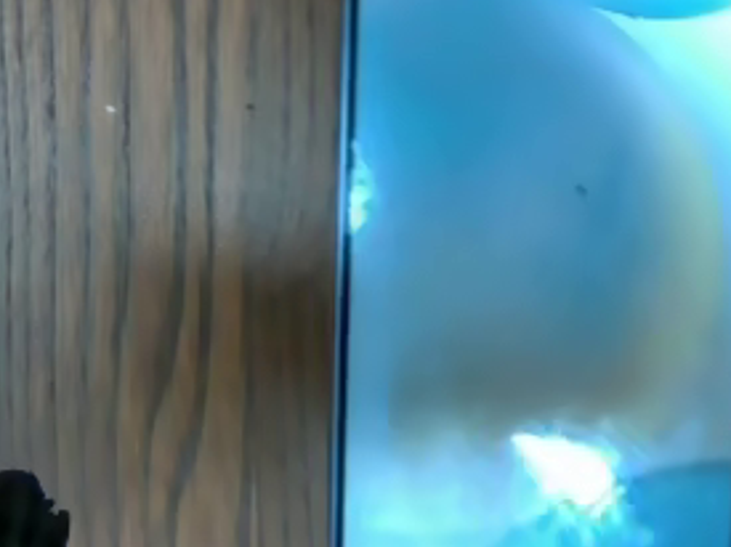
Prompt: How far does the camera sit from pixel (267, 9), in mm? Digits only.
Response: 154

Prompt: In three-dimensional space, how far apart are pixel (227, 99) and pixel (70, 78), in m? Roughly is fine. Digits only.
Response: 0.03

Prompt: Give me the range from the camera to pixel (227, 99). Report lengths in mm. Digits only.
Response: 157

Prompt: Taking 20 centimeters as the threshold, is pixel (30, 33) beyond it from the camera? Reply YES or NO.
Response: NO.

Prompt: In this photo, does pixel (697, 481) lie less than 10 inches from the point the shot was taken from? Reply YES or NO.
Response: YES.

